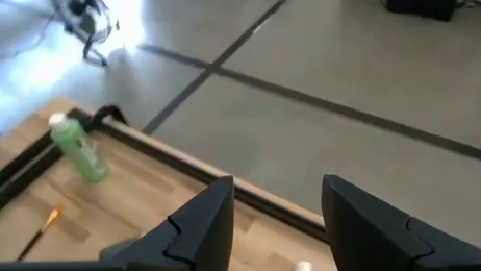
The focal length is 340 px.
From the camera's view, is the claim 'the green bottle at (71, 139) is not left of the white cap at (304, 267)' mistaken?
yes

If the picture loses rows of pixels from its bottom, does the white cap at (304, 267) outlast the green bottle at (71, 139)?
no

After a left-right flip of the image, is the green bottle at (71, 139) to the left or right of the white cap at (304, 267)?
right

